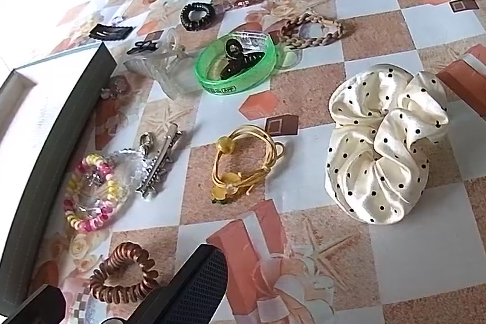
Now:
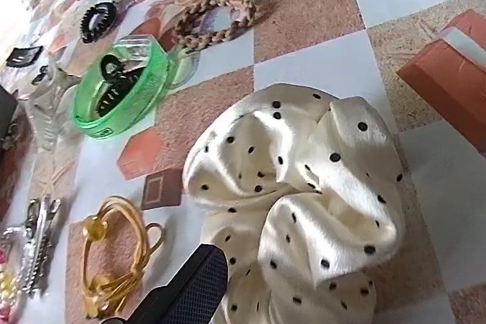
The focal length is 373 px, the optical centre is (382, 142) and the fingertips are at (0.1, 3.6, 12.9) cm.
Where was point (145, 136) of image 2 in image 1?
[263, 96]
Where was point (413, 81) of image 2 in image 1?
[445, 80]
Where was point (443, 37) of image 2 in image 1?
[463, 58]
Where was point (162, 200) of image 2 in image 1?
[282, 131]
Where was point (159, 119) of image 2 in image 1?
[274, 87]
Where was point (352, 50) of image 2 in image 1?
[408, 60]
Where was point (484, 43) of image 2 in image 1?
out of view
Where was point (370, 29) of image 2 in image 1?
[419, 50]
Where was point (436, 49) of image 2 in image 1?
[459, 64]
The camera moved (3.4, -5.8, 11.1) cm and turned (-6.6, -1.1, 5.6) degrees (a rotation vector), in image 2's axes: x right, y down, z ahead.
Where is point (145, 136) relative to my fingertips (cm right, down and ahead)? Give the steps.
In image 1: (263, 96)
Lens distortion: too large to triangulate
Depth by eye: about 17.2 cm
Right of the camera: about -12.8 cm
Down from the camera: about -0.3 cm
From the fingertips = (right, down, depth) - fingertips = (-12.8, -0.3, 17.2) - (0.1, 3.6, 12.9) = (-12.9, -3.9, 4.3) cm
Between the fingers? no
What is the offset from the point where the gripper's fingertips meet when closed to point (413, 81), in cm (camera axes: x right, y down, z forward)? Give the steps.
In image 1: (445, 80)
Lens distortion: small
With the camera's turn undone = (445, 80) rotated by (6.6, 1.1, -5.6) degrees = (446, 28)
Shift in y = 28 - 81 = -53 px
Pixels from centre = 28 - 142 = -114 px
Depth = (focal length * move down - pixels from centre * move ahead) / shift = (373 * (-5.8) - (-114) * 11.1) / (-53) = (-2163.4 - (-1265.4)) / (-53) = -898 / (-53) = 16.9 cm
Right of the camera = (x - centre x) * depth / focal length = (413 - 382) * 16.9 / 373 = 1.4 cm
Down from the camera = (y - centre y) * depth / focal length = (81 - 142) * 16.9 / 373 = -2.8 cm
From the fingertips = (right, down, depth) - fingertips = (1.4, -2.8, 16.9) - (0.1, 3.6, 12.9) = (1.3, -6.4, 4.0) cm
Between the fingers? no
